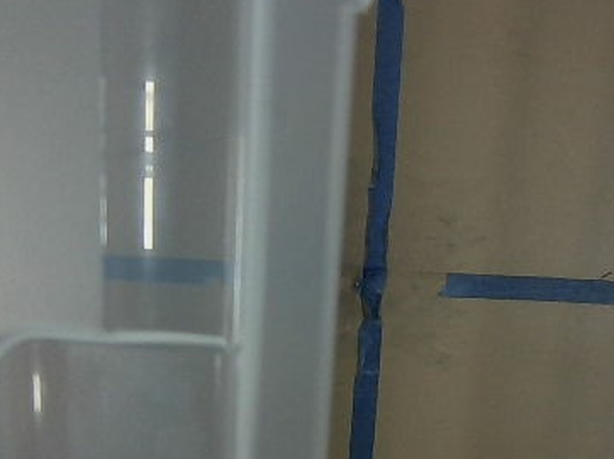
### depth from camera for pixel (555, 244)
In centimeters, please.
30.7 cm

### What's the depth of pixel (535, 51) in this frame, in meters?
0.292 m

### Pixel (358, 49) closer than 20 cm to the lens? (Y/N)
N

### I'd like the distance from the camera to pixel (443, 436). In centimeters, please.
32.7 cm

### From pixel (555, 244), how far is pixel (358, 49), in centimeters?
10.9 cm

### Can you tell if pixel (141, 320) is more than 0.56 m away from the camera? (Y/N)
N

